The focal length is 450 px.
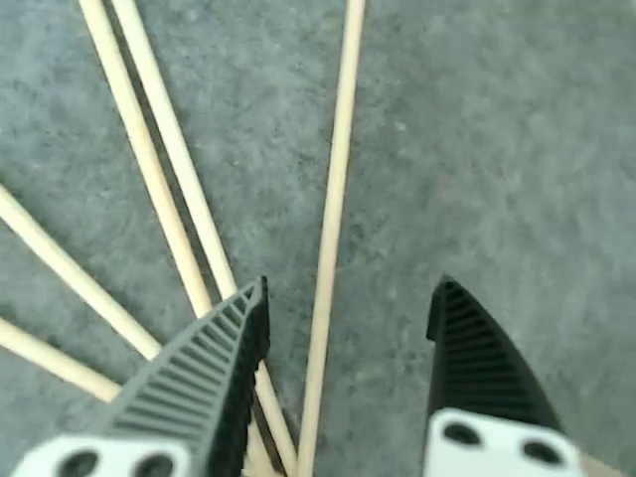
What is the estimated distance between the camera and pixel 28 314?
128 mm

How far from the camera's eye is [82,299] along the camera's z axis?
5.20 inches

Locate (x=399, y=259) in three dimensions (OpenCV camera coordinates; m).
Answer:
(0.031, 0.007, 0.168)

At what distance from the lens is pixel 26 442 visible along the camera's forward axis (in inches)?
5.14

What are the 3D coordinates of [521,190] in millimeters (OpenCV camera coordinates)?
(83, -20, 184)

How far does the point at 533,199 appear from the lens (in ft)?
0.61

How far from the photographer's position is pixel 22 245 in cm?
12.5

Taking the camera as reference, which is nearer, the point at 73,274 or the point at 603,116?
the point at 73,274

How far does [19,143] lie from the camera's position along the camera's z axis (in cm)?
12.3

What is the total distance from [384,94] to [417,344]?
9.4 centimetres

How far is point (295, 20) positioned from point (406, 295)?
10.4cm

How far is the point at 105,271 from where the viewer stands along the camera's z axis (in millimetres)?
133

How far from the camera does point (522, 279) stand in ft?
0.62

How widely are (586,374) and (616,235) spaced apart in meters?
0.07

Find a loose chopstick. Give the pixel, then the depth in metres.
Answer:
[334,199], 0.156 metres

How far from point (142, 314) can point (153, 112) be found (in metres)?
0.06

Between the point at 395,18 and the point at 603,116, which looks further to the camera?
the point at 603,116

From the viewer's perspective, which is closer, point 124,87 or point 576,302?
point 124,87
